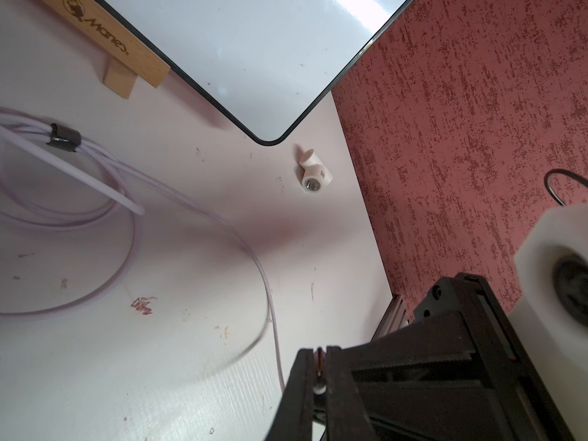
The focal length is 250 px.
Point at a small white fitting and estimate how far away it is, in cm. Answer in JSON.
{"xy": [318, 175], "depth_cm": 42.7}
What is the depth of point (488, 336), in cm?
11.7
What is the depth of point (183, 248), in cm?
23.5
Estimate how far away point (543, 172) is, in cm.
56.2
